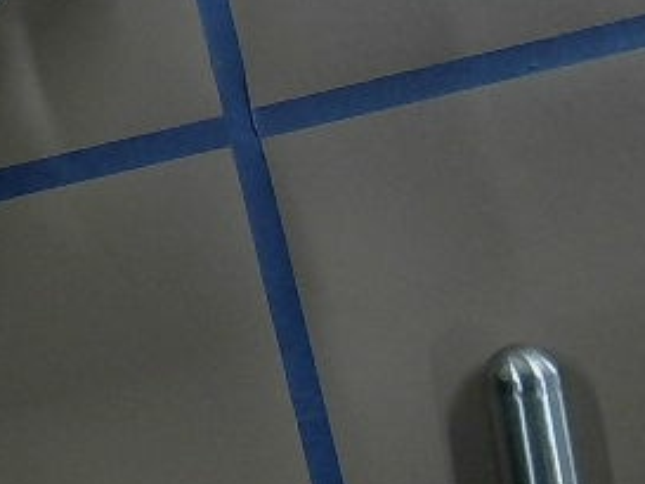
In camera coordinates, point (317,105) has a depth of 340 mm.
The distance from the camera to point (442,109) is 343 mm.
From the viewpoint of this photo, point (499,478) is 351 mm away.
